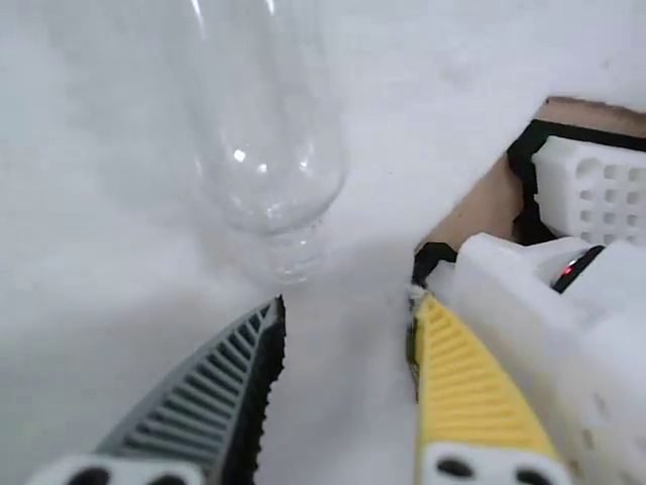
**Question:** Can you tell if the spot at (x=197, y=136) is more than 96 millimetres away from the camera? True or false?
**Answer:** True.

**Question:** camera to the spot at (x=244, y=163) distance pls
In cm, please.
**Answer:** It's about 14.0 centimetres away.

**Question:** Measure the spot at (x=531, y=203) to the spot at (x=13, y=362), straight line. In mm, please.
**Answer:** It's about 189 millimetres.

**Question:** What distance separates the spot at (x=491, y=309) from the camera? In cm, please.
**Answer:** 13.1 centimetres, roughly.

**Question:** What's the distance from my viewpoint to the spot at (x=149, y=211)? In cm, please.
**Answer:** Around 13.8 centimetres.

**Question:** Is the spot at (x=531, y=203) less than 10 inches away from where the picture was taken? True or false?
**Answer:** True.

